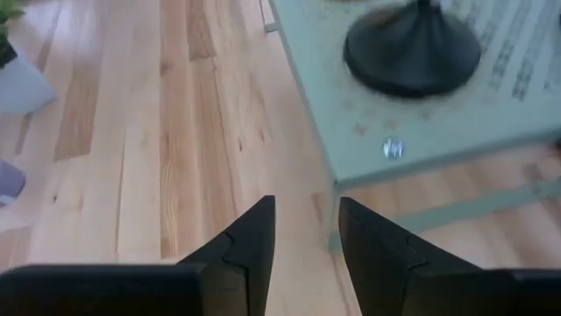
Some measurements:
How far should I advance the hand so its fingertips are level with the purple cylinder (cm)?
About 19.4 centimetres.
